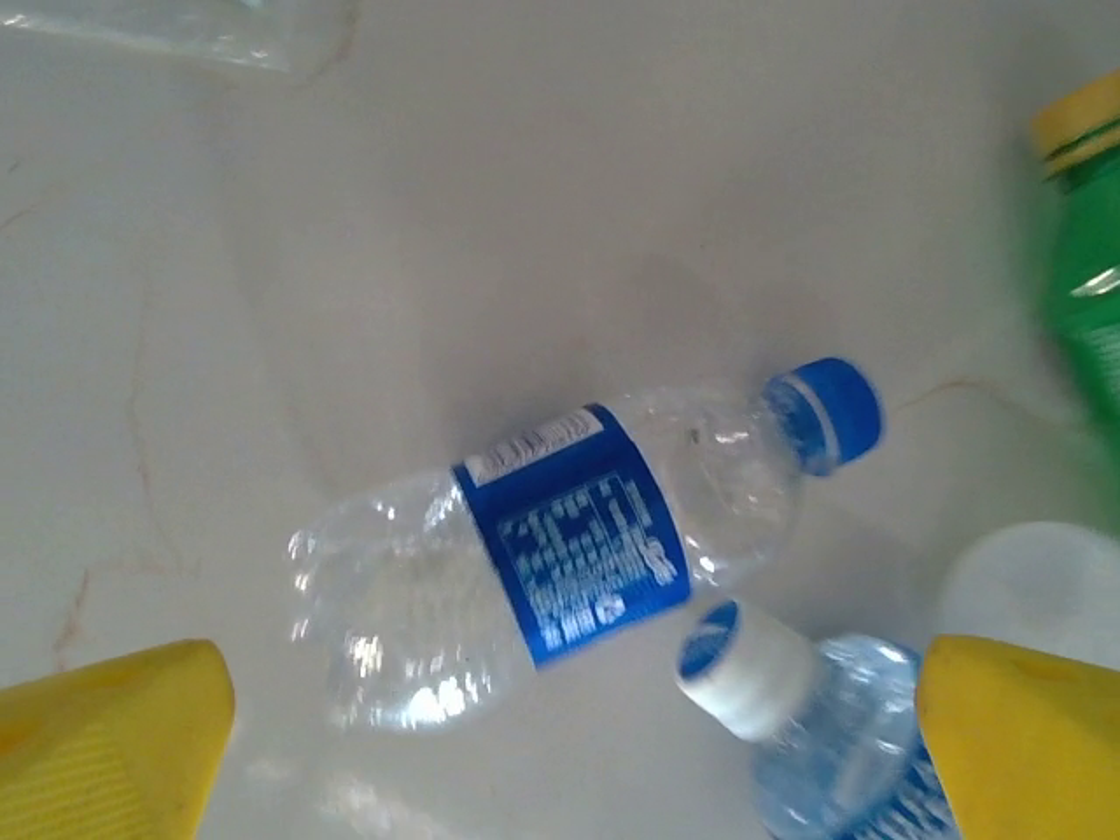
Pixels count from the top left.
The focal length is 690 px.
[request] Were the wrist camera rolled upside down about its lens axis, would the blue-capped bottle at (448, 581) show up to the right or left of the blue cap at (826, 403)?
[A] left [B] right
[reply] [B]
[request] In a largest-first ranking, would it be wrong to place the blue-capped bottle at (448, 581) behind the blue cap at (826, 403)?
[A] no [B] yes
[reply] [B]
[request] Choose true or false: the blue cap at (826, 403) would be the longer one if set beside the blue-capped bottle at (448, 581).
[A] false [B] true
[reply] [A]
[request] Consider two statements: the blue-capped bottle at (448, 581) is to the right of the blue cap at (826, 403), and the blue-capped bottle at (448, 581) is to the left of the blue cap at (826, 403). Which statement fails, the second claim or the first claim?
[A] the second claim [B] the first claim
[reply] [B]
